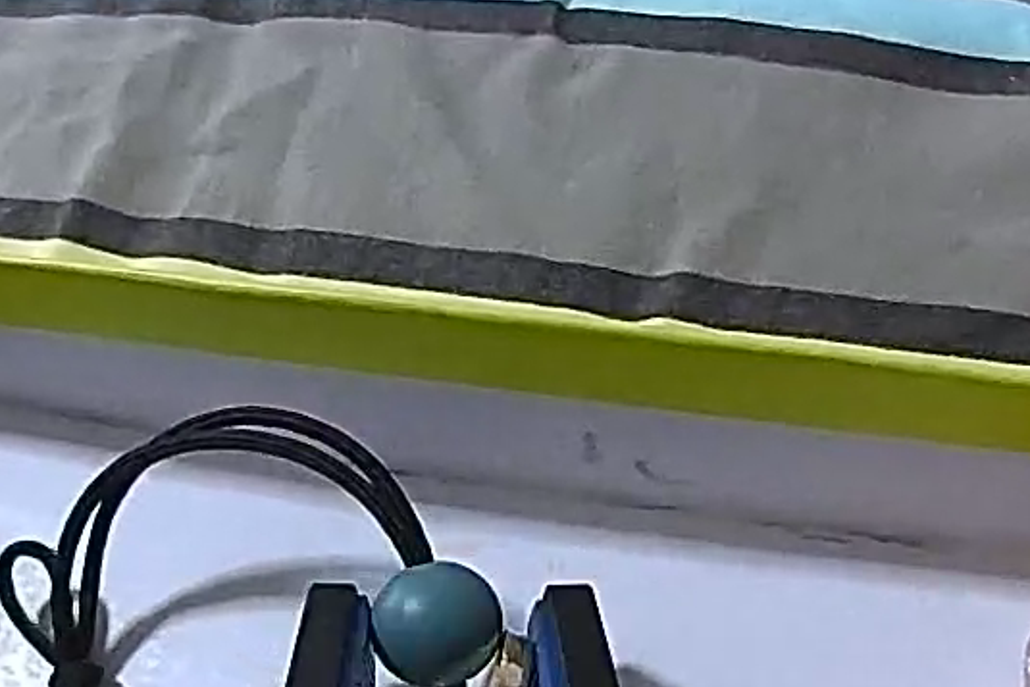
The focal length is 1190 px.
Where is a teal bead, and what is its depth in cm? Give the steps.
Position in the image: (441, 612)
Endpoints: (408, 567), (465, 680)
Size in pixels = √((465 − 408)² + (680 − 567)²) = 127 px
Actual size ≈ 1.3 cm
Depth = focal length × actual size / size in pixels = 1190 × 1.3 / 127 = 12.2 cm
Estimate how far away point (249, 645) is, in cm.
13.6
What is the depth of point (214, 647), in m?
0.136
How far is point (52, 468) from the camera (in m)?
0.152
